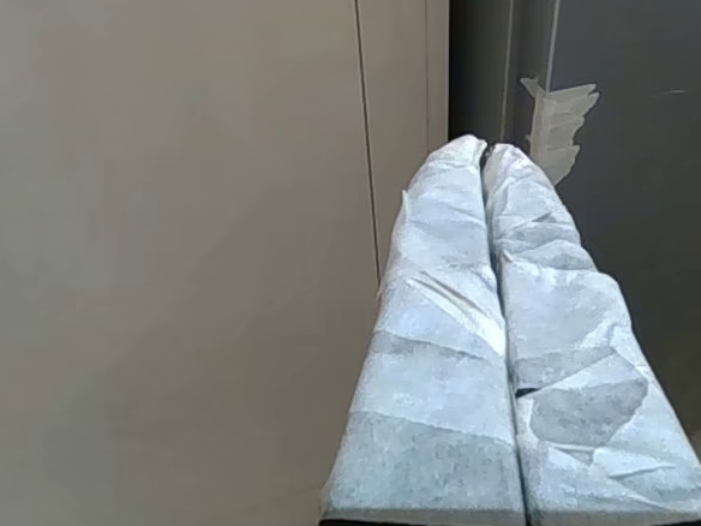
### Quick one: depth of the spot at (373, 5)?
about 502 millimeters

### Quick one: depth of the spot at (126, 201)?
about 553 millimeters

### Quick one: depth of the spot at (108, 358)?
about 666 millimeters

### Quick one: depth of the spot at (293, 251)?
about 647 millimeters

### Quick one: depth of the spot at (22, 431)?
about 701 millimeters

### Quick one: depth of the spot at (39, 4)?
about 432 millimeters

